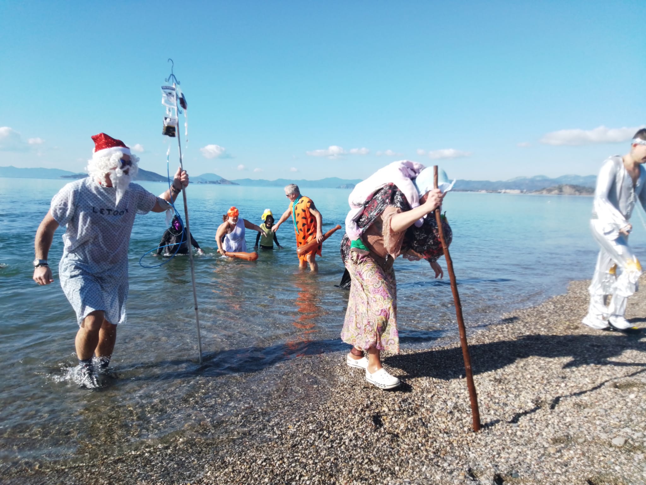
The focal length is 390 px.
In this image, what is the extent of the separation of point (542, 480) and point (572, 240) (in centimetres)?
2010

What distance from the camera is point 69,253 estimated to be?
3465 millimetres

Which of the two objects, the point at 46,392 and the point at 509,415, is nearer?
the point at 509,415

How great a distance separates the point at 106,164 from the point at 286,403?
104 inches

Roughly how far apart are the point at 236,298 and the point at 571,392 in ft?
17.8

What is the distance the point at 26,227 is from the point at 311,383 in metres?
17.8

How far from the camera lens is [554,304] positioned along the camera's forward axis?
22.5 feet

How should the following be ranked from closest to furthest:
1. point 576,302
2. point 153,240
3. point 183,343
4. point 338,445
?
point 338,445 < point 183,343 < point 576,302 < point 153,240

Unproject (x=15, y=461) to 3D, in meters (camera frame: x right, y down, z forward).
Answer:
(-2.18, 1.55, 2.73)

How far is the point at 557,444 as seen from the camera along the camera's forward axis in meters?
2.68

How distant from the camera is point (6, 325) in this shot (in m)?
5.45

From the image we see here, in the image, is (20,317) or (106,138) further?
(20,317)

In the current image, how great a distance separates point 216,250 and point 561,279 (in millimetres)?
10345

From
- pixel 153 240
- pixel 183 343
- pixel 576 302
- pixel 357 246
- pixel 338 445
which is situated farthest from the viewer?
pixel 153 240

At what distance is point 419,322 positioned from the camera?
5848 mm

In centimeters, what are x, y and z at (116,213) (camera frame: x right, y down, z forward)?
(-189, -27, 354)

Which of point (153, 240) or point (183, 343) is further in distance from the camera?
point (153, 240)

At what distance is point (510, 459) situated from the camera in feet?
8.32

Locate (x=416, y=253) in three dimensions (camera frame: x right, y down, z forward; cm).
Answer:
(82, 9, 339)

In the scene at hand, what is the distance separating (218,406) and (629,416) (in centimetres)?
331

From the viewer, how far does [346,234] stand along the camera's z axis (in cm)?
358

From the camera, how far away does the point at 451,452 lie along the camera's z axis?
2.61 metres

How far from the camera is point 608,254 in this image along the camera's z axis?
16.4 ft
